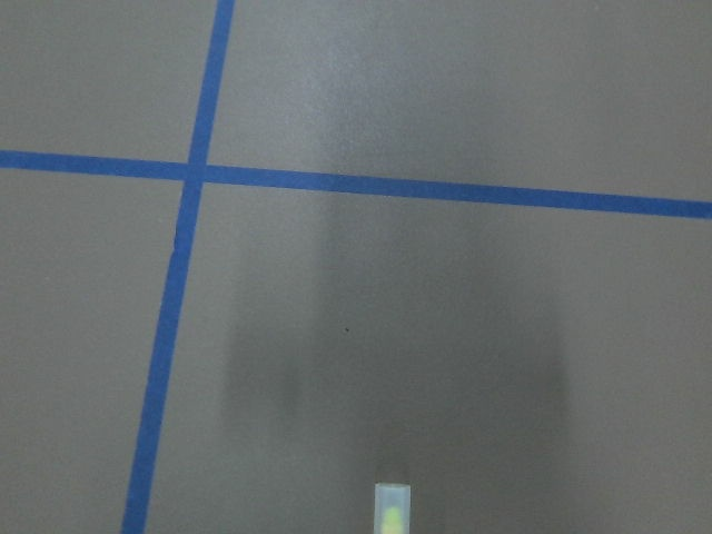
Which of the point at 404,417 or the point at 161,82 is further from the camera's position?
the point at 161,82

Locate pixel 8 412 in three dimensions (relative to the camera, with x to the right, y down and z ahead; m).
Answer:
(-0.163, 0.069, 0.239)

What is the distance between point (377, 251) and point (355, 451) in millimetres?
98

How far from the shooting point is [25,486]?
231 millimetres

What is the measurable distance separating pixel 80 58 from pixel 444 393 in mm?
269

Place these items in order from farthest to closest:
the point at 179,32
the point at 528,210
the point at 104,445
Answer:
the point at 179,32
the point at 528,210
the point at 104,445

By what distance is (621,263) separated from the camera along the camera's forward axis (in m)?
0.268

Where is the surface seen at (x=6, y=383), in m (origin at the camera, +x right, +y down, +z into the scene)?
(-0.166, 0.056, 0.242)

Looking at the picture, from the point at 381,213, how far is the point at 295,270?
0.054 m

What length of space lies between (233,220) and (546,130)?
0.587 feet

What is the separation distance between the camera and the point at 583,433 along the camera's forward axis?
245 millimetres

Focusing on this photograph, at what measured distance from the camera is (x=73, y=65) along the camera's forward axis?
0.287 metres

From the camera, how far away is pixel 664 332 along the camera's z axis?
0.259 meters

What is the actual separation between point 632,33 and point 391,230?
19.3 cm

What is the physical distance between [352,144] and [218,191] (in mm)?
76

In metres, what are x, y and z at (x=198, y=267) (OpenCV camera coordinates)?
(-0.080, 0.001, 0.259)

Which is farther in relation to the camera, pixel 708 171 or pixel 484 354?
pixel 708 171

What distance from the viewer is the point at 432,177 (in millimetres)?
276

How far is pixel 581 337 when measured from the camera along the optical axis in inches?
10.12

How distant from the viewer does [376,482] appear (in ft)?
0.776

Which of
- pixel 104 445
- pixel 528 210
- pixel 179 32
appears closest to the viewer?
pixel 104 445

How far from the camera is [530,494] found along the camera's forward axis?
0.237m

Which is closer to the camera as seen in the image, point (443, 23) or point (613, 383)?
point (613, 383)
